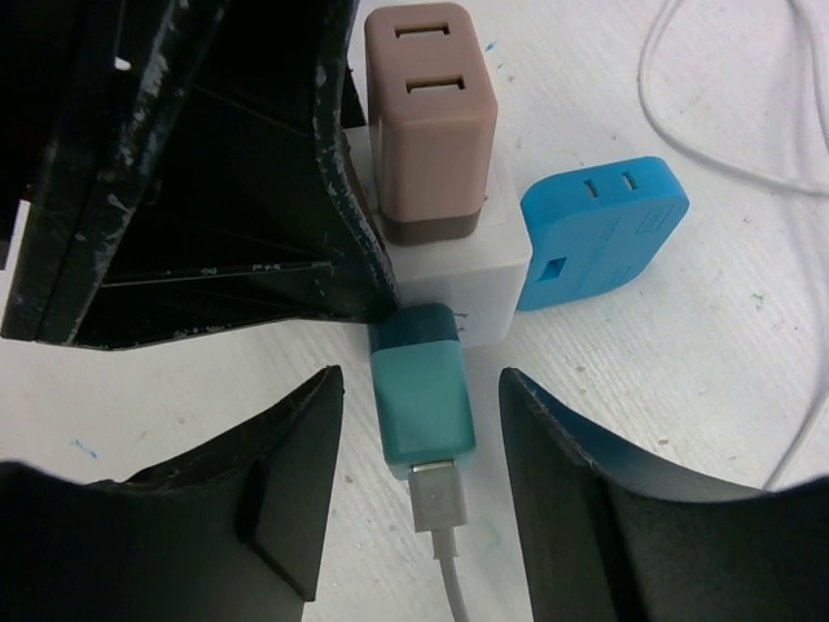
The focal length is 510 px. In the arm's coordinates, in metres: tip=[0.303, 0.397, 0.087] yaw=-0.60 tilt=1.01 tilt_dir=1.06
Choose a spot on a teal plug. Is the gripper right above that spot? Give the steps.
Teal plug: at (421, 363)
Where the gripper would land: (420, 380)
Gap right in the picture ≈ 0.002 m
Gap up in the picture ≈ 0.005 m
Picture right, in the arm's axes = (cos(yaw), sin(yaw)) = (cos(-0.60), sin(-0.60)) = (0.825, -0.565)
Picture up, in the arm's axes = (-sin(yaw), cos(yaw)) = (0.565, 0.825)
Move = gap right · picture right + gap up · picture up = 0.002 · (0.825, -0.565) + 0.005 · (0.565, 0.825) = (0.004, 0.003) m
New position = tip + move = (0.303, 0.397) + (0.004, 0.003) = (0.307, 0.400) m
Length of the move = √(0.004² + 0.003²) = 0.005 m
Lined up (within 0.02 m)? 0.005 < 0.02, so yes
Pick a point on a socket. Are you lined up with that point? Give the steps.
Socket: at (454, 279)
Where the gripper would land: (420, 380)
Gap right in the picture ≈ 0.012 m
Gap up in the picture ≈ 0.027 m
Picture right, in the arm's axes = (cos(yaw), sin(yaw)) = (cos(-0.60), sin(-0.60)) = (0.825, -0.565)
Picture up, in the arm's axes = (-sin(yaw), cos(yaw)) = (0.565, 0.825)
Move = gap right · picture right + gap up · picture up = 0.012 · (0.825, -0.565) + 0.027 · (0.565, 0.825) = (0.025, 0.015) m
New position = tip + move = (0.303, 0.397) + (0.025, 0.015) = (0.328, 0.412) m
Length of the move = √(0.025² + 0.015²) = 0.029 m
Lined up (within 0.02 m)? 0.029 ≥ 0.02, so no
